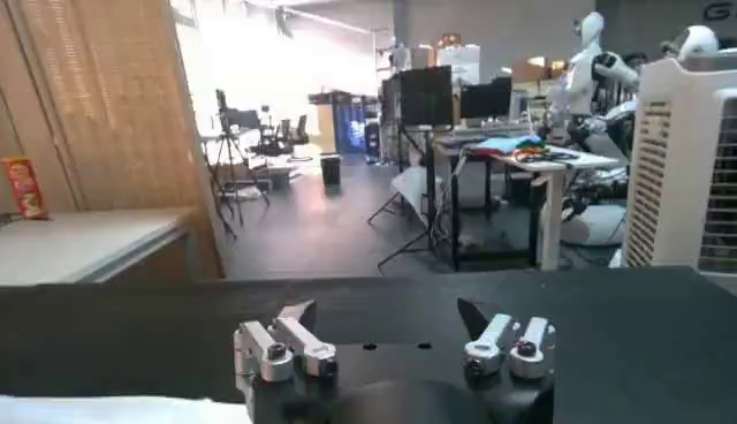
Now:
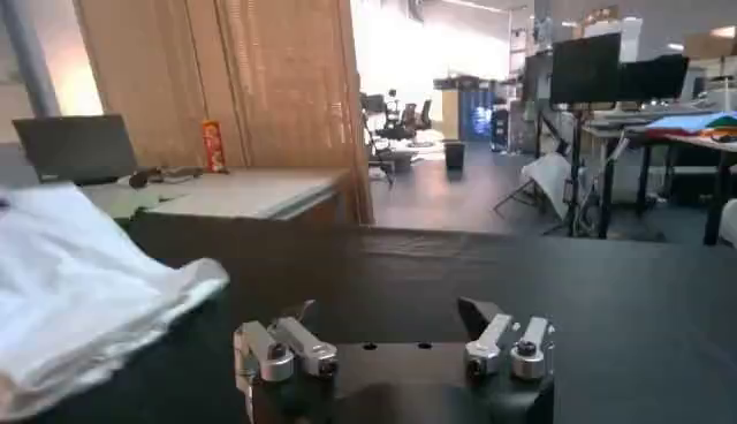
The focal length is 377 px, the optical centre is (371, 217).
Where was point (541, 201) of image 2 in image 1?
[408, 210]
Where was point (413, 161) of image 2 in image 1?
[292, 177]
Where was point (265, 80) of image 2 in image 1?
[91, 110]
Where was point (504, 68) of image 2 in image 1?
[373, 84]
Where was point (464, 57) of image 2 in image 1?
[334, 73]
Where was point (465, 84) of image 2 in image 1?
[339, 99]
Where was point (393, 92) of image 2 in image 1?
[266, 108]
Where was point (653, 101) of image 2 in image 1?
[490, 119]
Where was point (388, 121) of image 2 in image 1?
[263, 137]
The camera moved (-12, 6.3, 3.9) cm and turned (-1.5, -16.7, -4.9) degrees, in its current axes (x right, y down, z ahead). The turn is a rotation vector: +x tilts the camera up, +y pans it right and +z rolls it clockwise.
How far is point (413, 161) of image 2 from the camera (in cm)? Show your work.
In image 1: (292, 177)
Lens distortion: small
With the camera's turn undone = (292, 177) rotated by (1.5, 16.7, 4.9) degrees = (407, 166)
Parallax in x = 407 - 413 = -6 px, too small to triangulate
Depth by eye ~ 617.7 cm
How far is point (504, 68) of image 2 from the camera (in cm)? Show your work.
In image 1: (373, 84)
Lens distortion: small
With the camera's turn undone = (373, 84) rotated by (1.5, 16.7, 4.9) degrees = (500, 71)
Parallax in x = 500 - 504 = -4 px, too small to triangulate
Depth by eye ~ 663.2 cm
